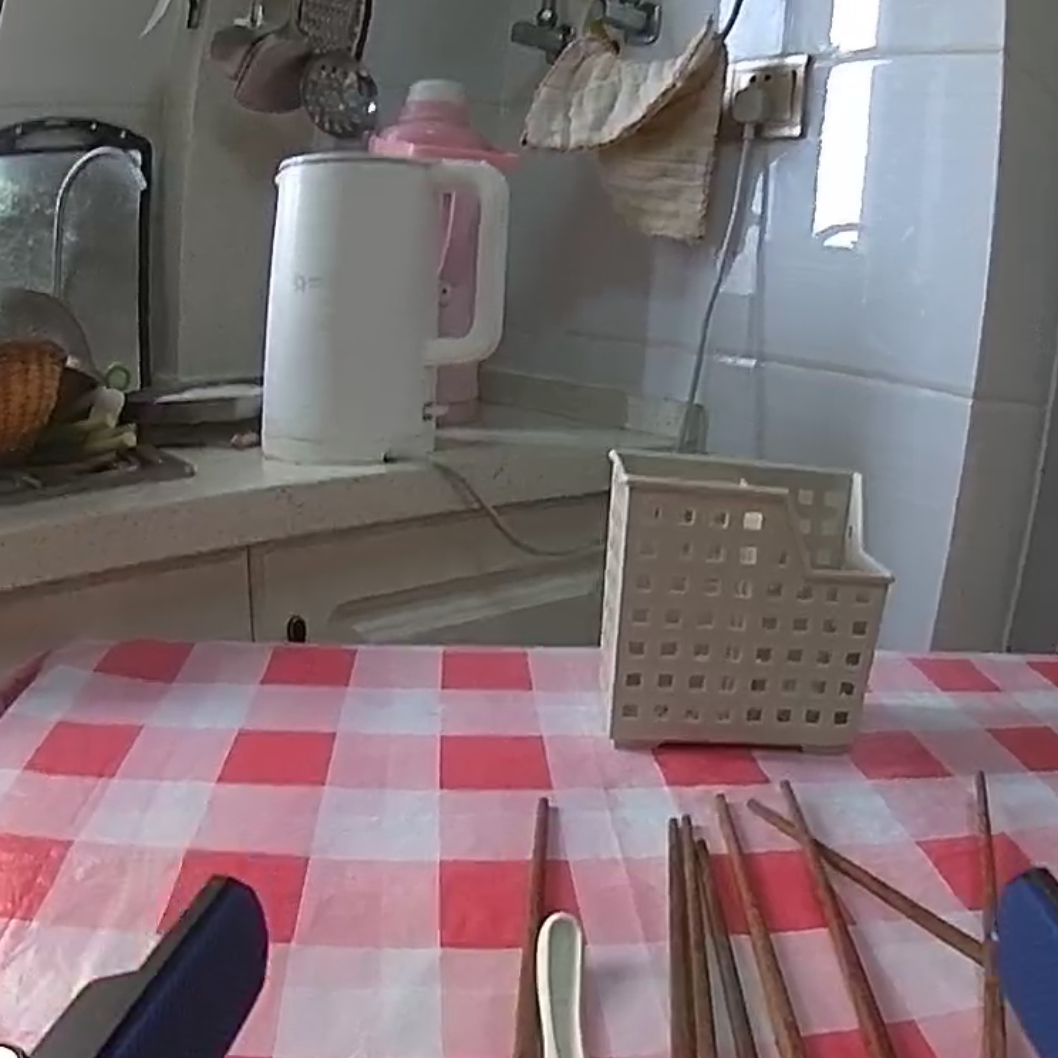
(1) Would a gripper nudging the white kettle straight to the image's vertical midline push it right or left? Answer in JSON.
Solution: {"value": "right"}
(2) Say the white kettle is blown rightward. Does it drift toward the edge or the middle of the image? Answer in JSON.
Solution: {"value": "the middle"}
